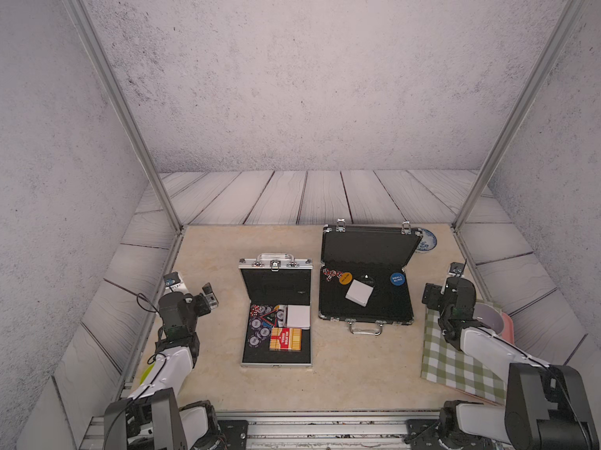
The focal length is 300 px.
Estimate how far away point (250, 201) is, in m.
1.181
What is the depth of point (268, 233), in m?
1.217
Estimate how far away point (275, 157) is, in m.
1.036
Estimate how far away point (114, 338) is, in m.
0.857
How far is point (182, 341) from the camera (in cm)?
66.6
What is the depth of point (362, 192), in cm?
114.6
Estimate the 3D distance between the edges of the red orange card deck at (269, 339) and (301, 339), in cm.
9.4
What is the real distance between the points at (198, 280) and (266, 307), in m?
0.284
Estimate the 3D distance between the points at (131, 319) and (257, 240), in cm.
51.0
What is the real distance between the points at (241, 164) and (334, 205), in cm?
39.6
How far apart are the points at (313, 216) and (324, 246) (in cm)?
28.6
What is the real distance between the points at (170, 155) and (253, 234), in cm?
41.6
